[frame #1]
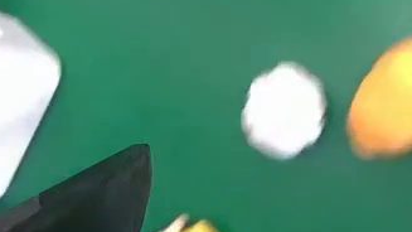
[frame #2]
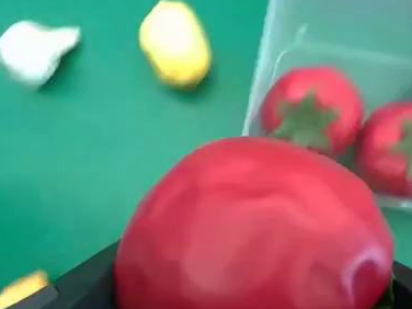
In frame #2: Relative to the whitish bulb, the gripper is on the right.
